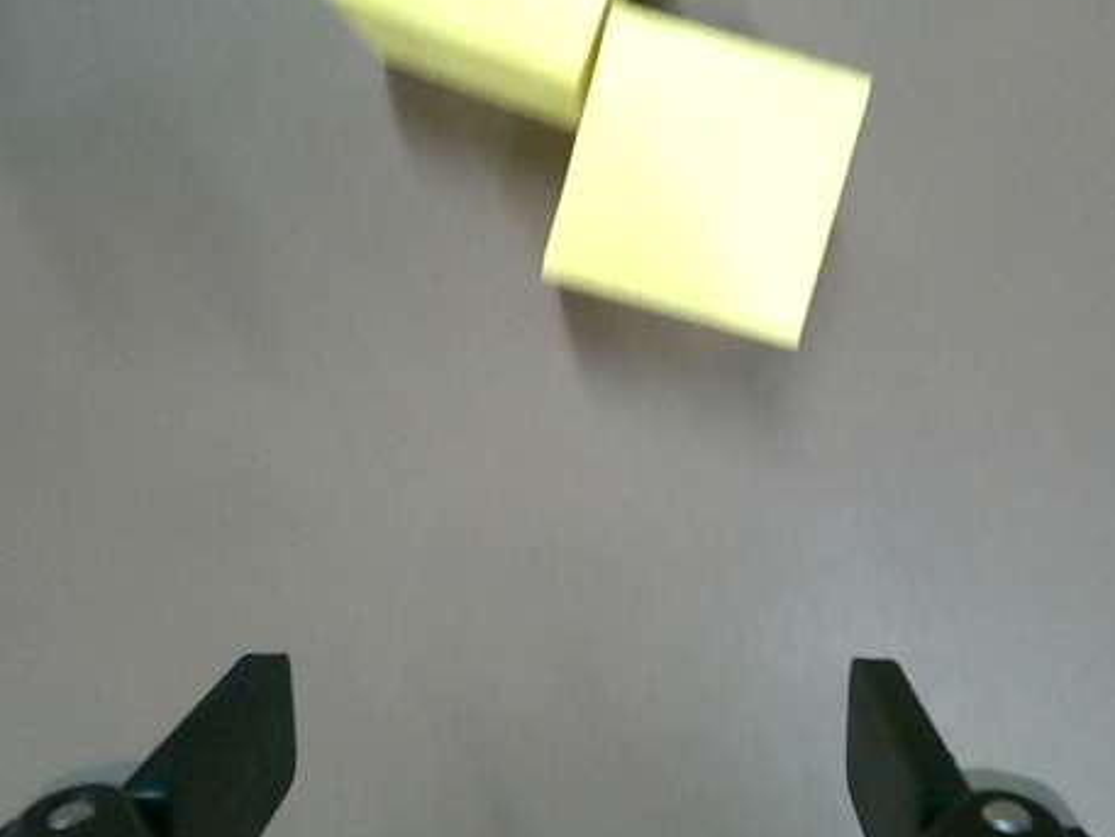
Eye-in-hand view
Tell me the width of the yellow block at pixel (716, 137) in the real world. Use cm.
6.0 cm
